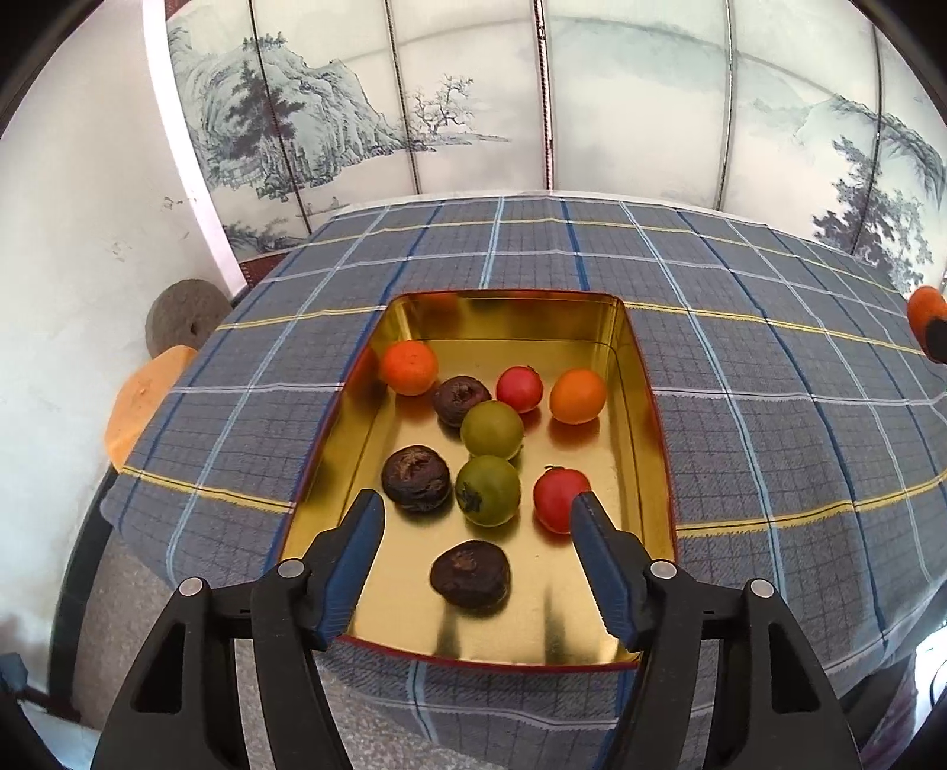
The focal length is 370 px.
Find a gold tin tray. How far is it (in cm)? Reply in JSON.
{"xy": [478, 332], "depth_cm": 29.3}
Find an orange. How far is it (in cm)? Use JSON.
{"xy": [577, 397], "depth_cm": 21.5}
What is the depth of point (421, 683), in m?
0.140
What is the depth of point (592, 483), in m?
0.206
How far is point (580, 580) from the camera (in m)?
0.169
